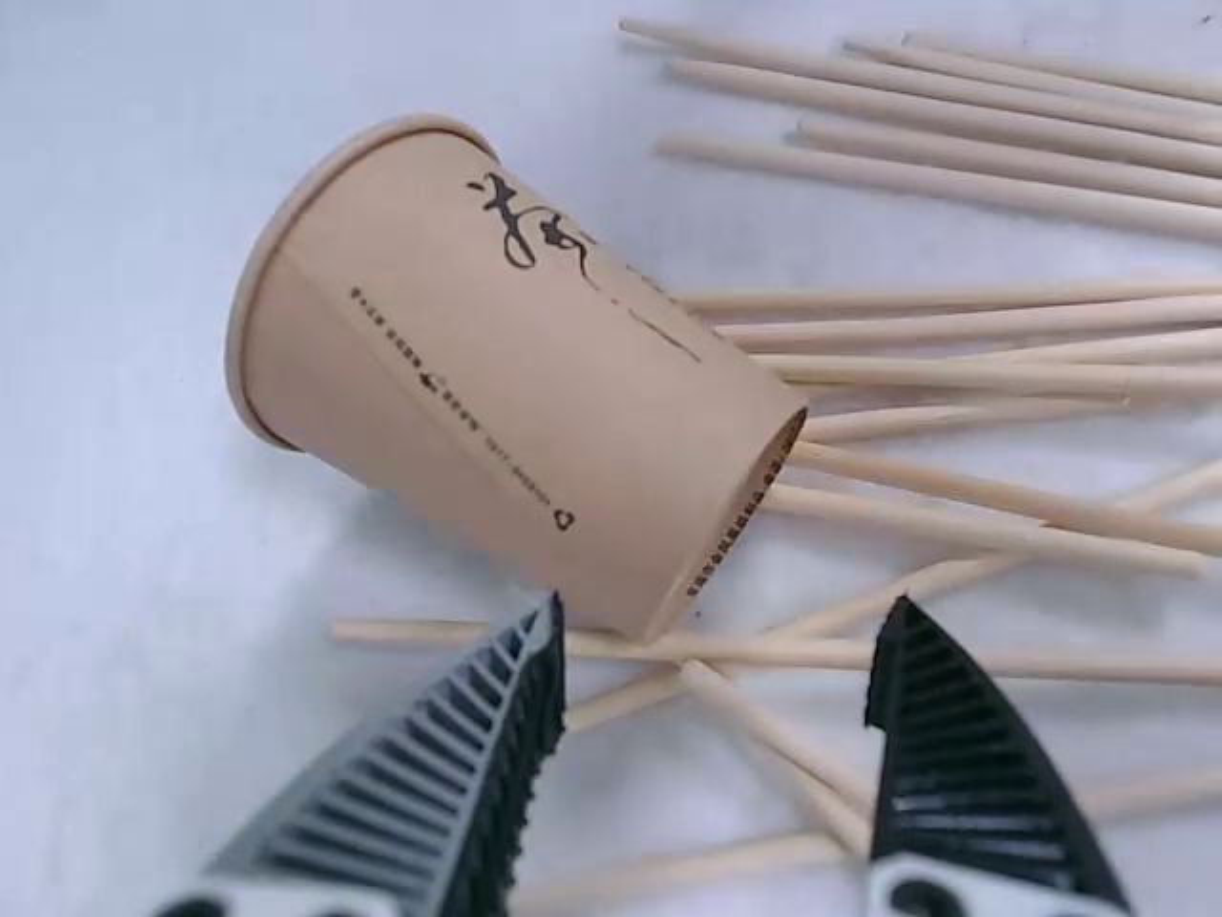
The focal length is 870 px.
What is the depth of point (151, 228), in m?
0.23
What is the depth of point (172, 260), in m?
0.23
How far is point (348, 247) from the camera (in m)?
0.13
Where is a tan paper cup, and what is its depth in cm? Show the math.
Position in the image: (434, 335)
Endpoints: (418, 512), (592, 240)
Span in pixels = √((592 - 418)² + (512 - 240)²) = 323 px
Actual span ≈ 5.0 cm
Distance = focal length · actual span / span in pixels = 870 · 5.0 / 323 = 13.5 cm
